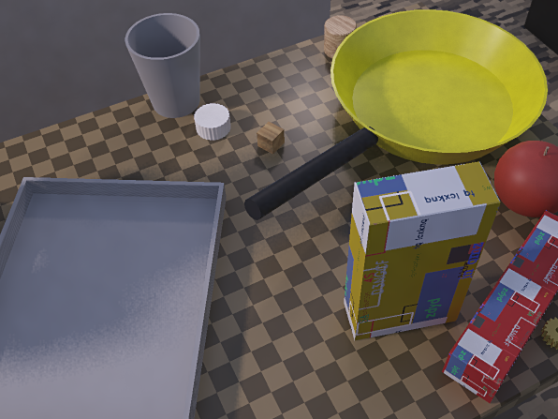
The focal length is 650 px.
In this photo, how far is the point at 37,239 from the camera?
656 mm

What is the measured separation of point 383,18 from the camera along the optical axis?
0.79m

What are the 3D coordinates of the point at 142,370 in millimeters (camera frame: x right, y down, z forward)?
(-117, 139, 568)

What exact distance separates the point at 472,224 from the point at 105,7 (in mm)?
726

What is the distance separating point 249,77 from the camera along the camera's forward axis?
0.80 m

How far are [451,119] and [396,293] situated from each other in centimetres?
29.0

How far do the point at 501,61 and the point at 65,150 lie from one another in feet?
1.71

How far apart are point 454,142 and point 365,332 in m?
0.26

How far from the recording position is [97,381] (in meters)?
0.56

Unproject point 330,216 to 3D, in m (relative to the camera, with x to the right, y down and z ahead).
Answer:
(0.053, 0.008, 0.665)

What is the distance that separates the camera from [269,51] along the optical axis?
3.906 ft

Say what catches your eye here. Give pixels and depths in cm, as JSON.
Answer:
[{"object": "block", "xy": [271, 137], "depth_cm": 70.6}, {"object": "tray", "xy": [88, 318], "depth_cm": 60.1}]

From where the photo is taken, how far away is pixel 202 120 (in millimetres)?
728

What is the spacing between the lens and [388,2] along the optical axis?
6.329 ft

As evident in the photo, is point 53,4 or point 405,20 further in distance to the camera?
point 53,4

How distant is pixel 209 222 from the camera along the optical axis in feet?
2.17
